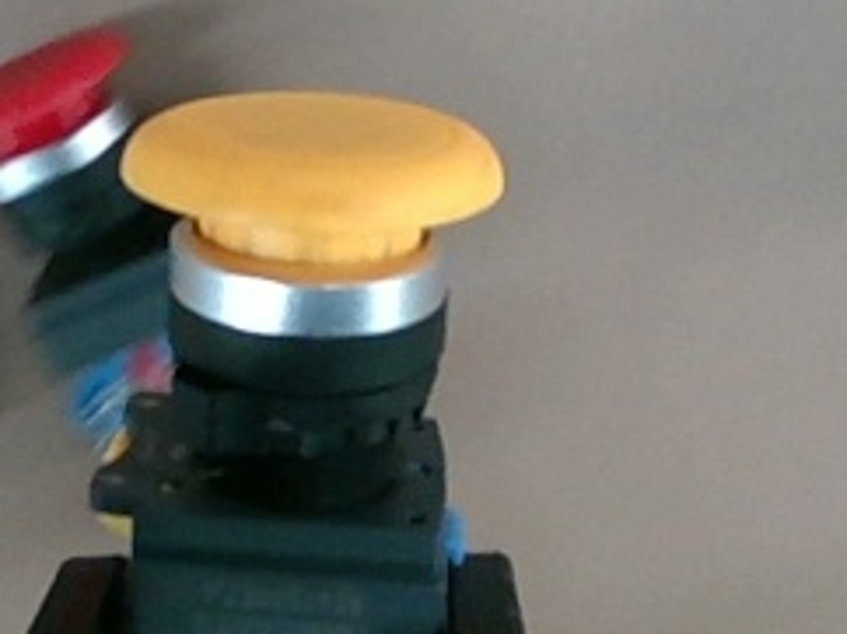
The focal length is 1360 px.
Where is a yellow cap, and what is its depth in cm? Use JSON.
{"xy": [281, 176], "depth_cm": 14.2}
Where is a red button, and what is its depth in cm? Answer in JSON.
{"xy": [33, 99], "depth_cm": 23.1}
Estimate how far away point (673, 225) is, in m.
0.273
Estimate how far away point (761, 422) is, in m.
0.285
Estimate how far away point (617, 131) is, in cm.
26.7
